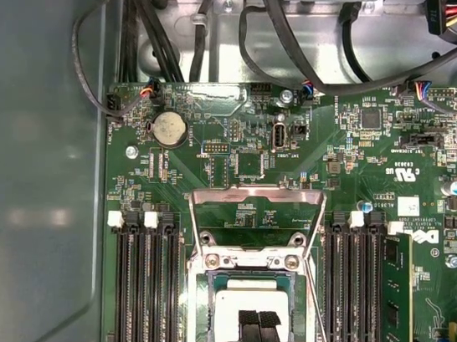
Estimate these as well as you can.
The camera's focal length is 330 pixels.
(1) What does the round coin battery near (167, 130) measure across? (in mm) A rough figure will do. Use a full sentence.
Solution: The estimated width of the round coin battery near (167, 130) is 20 millimetres.
(2) please estimate depth for the green circuit board near (241, 159)
(in mm) A rough figure will do. Use a full sentence.
Solution: The estimated depth of the green circuit board near (241, 159) from the camera is 203 millimetres.
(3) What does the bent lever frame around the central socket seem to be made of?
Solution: It seems to be made of shiny metal.
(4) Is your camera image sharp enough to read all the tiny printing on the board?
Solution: No, the image is a bit soft and low in resolution, so much of the tiny printing can't be read.
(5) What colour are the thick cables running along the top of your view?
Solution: The thick cables are black.
